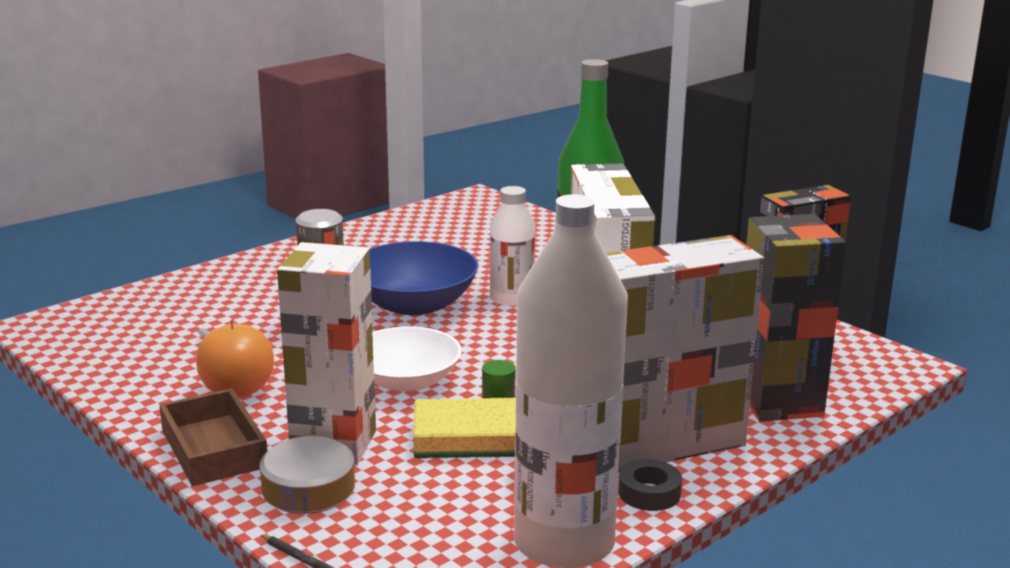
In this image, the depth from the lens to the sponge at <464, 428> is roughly 1.22 meters.
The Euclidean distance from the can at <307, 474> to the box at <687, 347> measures 0.37 meters.
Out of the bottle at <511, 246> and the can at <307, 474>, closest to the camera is the can.
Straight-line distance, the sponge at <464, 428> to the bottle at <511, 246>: 0.35 meters.
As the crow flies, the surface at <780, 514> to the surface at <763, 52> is 1.05 meters.
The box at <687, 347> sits 1.17 meters from the camera.
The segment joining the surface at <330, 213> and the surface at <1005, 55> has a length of 2.89 meters.
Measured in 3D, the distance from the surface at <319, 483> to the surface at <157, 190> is 3.26 meters.
